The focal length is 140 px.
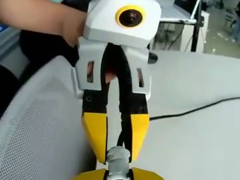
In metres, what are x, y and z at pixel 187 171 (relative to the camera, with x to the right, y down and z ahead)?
(0.137, 0.158, 0.221)

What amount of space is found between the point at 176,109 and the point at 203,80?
180 millimetres

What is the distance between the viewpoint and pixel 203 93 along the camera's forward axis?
14.73 inches

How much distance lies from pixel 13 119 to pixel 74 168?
0.509 ft

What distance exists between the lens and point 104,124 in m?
0.122

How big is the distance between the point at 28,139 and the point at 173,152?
0.935ft

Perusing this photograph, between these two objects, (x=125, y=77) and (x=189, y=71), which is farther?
(x=189, y=71)

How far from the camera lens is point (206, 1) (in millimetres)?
3333

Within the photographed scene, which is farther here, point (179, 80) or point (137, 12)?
point (179, 80)

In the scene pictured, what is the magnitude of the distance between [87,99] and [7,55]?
1.562 meters

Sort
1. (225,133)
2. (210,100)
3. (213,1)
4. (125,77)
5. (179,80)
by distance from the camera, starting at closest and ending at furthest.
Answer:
(125,77) < (225,133) < (210,100) < (179,80) < (213,1)

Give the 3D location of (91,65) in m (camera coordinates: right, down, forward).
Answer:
(-0.029, -0.026, 0.141)

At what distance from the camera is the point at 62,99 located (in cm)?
29.1

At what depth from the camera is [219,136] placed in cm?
26.7

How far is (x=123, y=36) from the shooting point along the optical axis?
138 millimetres

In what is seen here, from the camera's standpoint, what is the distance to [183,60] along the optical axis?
519mm

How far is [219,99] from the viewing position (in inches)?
13.85

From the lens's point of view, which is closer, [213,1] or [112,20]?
[112,20]

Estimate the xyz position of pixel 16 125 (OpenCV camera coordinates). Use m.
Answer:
(-0.176, 0.057, 0.186)

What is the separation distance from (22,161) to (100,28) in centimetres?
23.1

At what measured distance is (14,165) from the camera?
0.498ft

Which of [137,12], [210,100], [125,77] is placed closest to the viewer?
[137,12]

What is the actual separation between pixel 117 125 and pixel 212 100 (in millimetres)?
288
